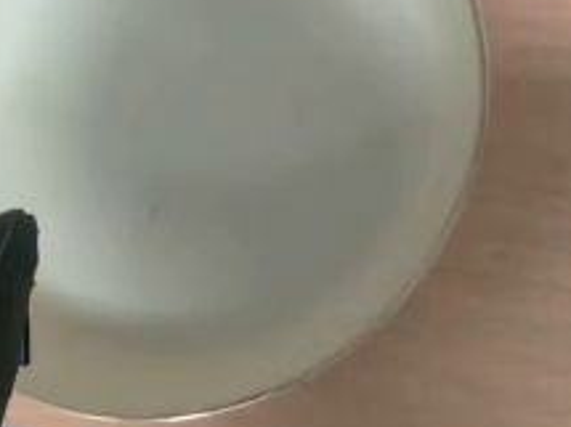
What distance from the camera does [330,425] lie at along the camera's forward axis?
0.185 metres

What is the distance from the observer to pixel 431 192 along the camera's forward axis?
0.196 metres

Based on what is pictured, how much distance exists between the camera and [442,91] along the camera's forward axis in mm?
205

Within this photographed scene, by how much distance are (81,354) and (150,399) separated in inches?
0.88

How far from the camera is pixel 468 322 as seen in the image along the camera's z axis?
0.188 metres

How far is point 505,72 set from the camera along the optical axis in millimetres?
206

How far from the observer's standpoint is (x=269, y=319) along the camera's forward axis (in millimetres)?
194

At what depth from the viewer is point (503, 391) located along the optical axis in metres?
0.182

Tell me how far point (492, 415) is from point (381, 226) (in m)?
0.048

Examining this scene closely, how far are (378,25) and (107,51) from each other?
0.068m

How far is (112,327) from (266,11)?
0.283 feet

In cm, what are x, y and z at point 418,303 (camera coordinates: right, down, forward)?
(2.9, 2.0, 19.1)

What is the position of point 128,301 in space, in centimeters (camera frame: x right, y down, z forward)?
(-3.6, 2.0, 20.1)

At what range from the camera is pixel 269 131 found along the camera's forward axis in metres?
0.210

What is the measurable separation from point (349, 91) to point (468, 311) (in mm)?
60

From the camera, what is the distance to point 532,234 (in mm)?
192

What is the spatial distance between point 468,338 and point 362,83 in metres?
0.066

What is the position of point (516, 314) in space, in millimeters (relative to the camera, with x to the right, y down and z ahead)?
(50, 22, 187)
